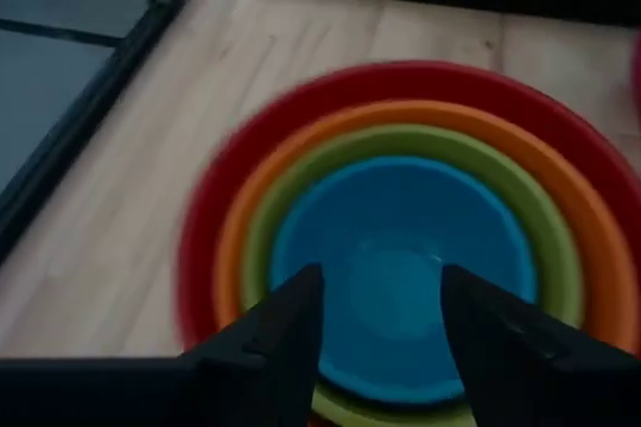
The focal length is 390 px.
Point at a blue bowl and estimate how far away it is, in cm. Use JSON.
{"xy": [398, 217], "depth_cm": 27.7}
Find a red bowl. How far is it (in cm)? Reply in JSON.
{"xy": [445, 82], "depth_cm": 26.4}
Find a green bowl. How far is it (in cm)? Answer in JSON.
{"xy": [393, 140], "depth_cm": 26.3}
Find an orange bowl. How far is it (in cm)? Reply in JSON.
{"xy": [611, 307], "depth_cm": 19.5}
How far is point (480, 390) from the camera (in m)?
0.082
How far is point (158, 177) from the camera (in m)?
0.356
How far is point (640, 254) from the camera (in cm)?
20.5
